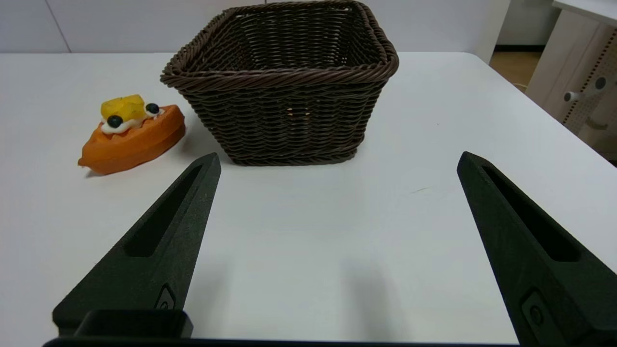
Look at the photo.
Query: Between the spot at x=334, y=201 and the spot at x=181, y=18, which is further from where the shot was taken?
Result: spot at x=181, y=18
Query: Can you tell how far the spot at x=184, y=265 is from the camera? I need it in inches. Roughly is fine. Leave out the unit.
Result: 4
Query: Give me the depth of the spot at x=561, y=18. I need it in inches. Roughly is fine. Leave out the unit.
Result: 47
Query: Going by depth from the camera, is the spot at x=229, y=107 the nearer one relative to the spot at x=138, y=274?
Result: No.
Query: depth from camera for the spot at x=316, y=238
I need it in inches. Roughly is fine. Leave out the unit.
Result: 10
